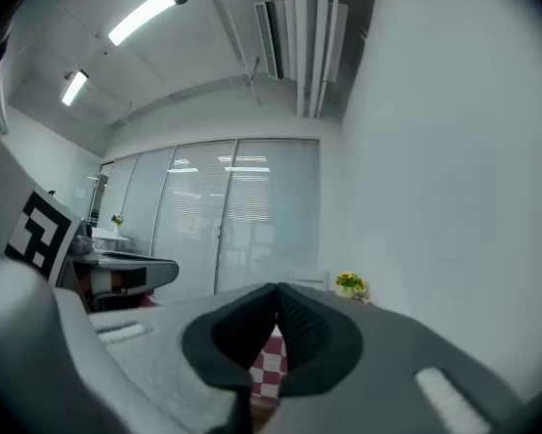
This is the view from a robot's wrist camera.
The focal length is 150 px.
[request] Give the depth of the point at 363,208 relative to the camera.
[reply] 97.6 cm
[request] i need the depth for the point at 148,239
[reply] 177.5 cm
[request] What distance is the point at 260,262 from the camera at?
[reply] 150.0 cm
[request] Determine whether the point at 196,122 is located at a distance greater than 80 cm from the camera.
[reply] Yes
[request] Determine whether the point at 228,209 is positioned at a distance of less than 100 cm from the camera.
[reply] No
